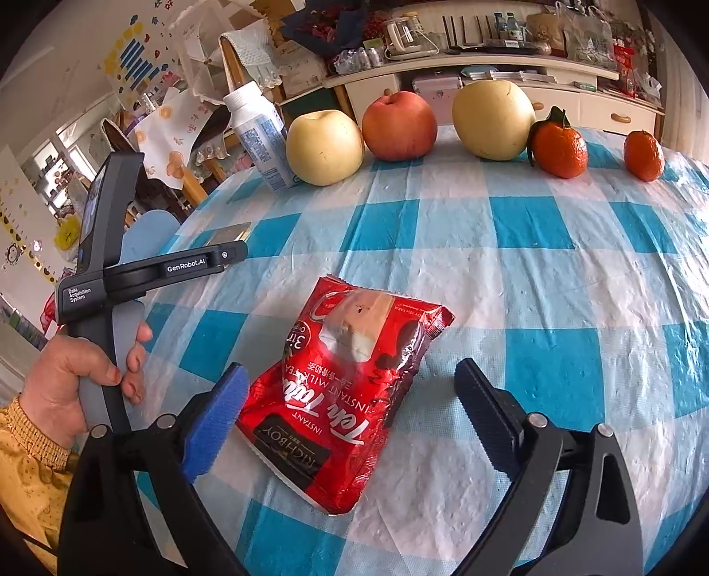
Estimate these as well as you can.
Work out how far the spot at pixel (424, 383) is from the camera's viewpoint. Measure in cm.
12.0 cm
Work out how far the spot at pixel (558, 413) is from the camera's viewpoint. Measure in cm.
8.5 cm
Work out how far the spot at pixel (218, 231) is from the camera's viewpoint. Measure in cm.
27.8 cm
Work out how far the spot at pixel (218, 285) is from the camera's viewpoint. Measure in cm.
22.8 cm
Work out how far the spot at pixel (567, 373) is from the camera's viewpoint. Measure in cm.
9.3 cm
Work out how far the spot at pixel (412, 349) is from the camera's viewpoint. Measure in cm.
11.5 cm
